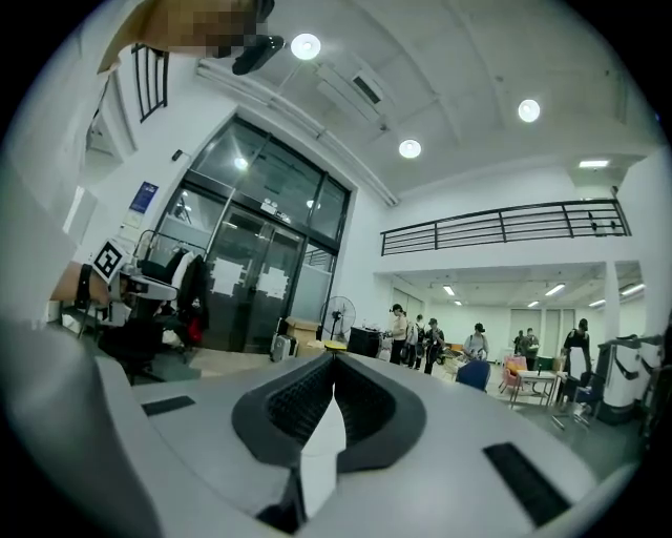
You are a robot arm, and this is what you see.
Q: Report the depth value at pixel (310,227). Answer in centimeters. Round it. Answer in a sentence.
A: The camera is separated from pixel (310,227) by 333 centimeters.
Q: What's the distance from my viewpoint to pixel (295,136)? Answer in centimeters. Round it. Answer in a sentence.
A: Pixel (295,136) appears at a camera distance of 281 centimeters.
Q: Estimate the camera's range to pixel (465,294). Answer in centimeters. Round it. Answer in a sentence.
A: The camera sees pixel (465,294) at a depth of 475 centimeters.
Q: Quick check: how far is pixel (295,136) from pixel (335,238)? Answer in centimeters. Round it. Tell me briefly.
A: Straight-line distance, pixel (295,136) to pixel (335,238): 260 centimeters.
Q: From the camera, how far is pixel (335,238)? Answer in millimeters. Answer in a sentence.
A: The distance from the camera to pixel (335,238) is 3951 millimeters.
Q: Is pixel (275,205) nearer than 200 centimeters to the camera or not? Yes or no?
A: no
